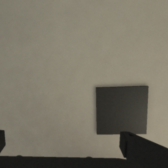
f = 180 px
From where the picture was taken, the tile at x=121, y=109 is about 10.8 inches away.
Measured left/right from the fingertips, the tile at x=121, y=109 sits 3.2 inches right.
